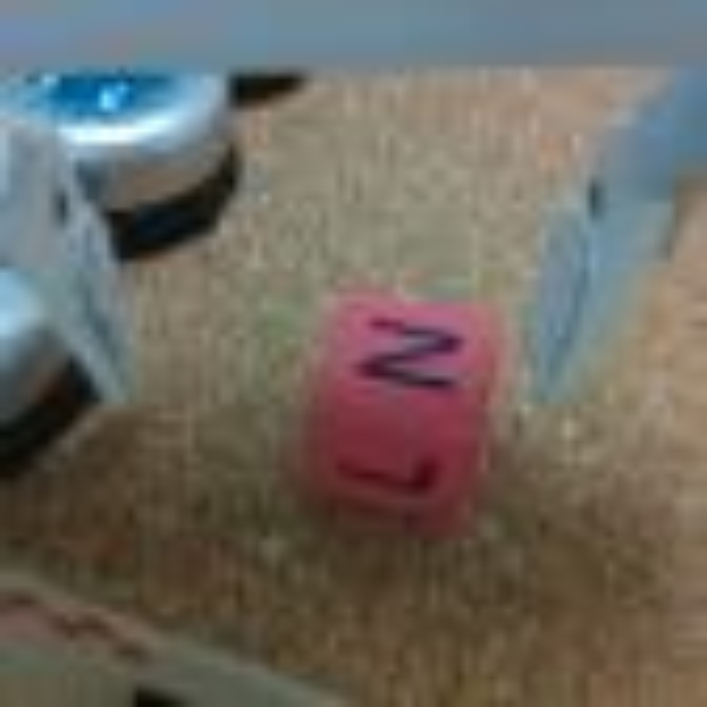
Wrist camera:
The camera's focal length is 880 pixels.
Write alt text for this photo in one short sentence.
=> A pink lettered cube sits on a speckled tan surface between two gripper jaws.
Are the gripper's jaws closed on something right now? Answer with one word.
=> No
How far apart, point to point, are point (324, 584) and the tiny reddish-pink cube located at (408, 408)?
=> About 42 mm, straight-line.
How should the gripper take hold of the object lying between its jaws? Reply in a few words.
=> Close the jaws on opposite sides
